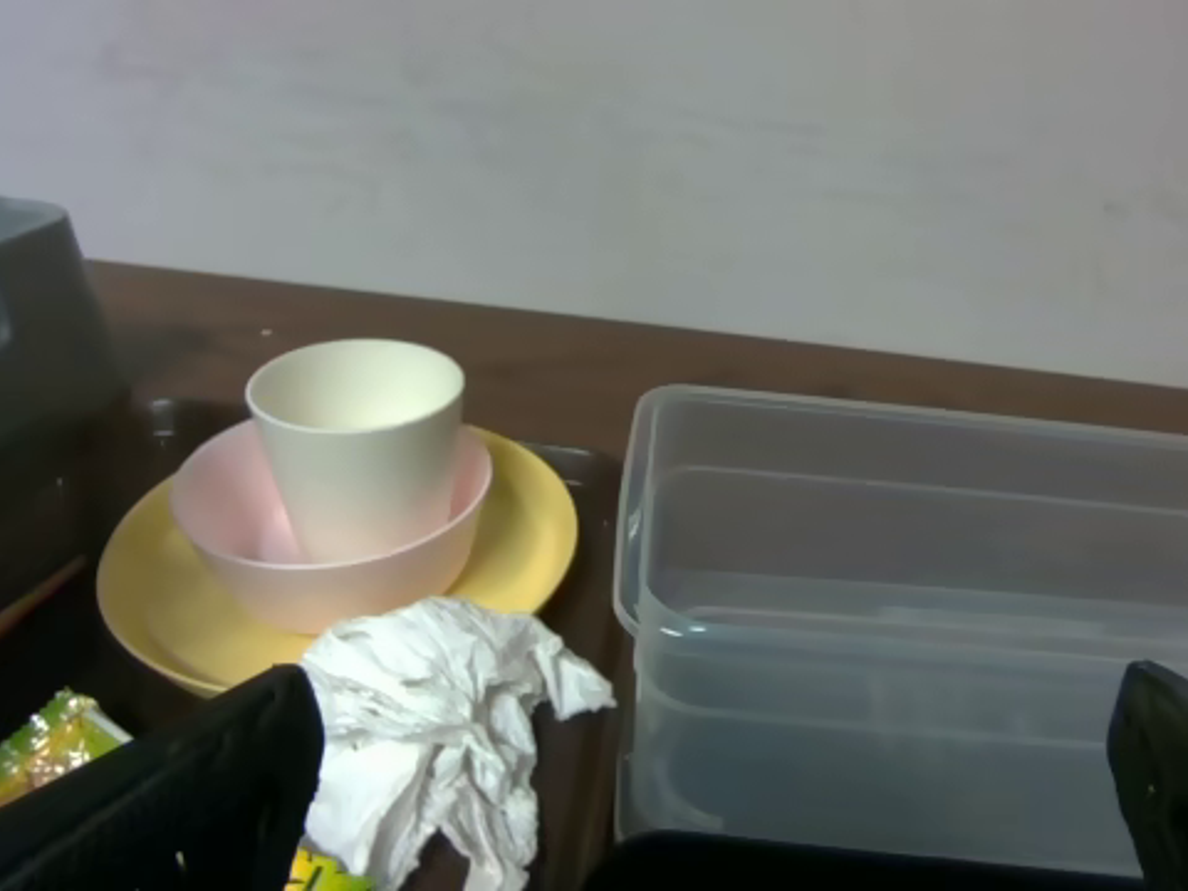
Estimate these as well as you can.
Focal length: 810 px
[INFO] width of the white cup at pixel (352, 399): 6.8 centimeters
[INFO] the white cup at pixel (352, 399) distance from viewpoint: 32.2 centimeters
